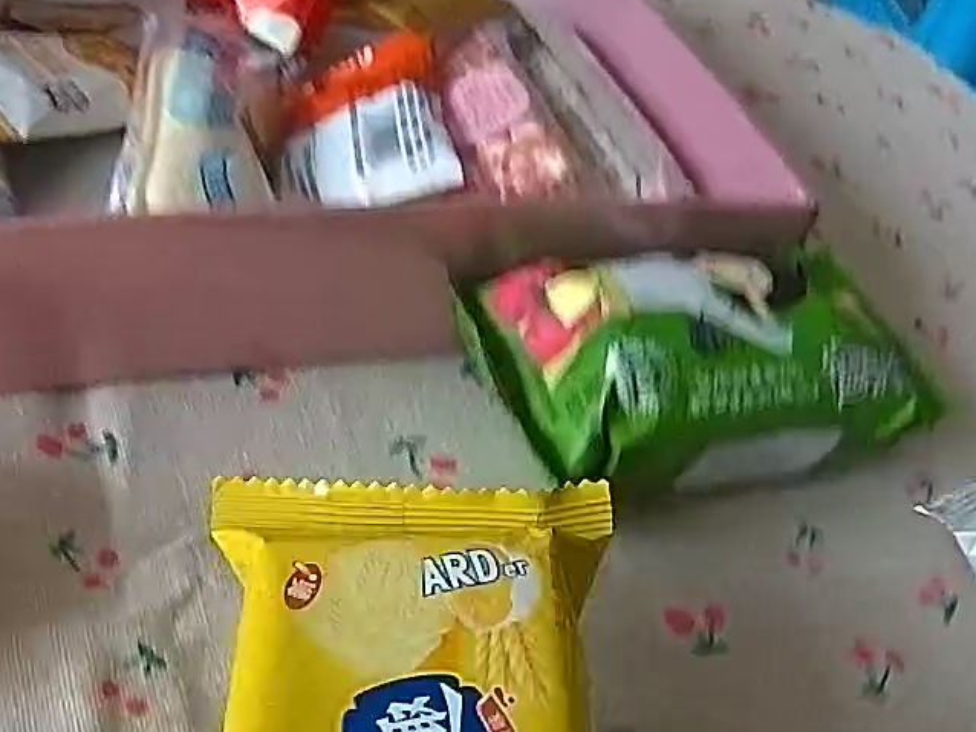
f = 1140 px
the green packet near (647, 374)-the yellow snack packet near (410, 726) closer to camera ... the yellow snack packet
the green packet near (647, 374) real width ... 5.1 cm
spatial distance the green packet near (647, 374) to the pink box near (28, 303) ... 12.3 cm
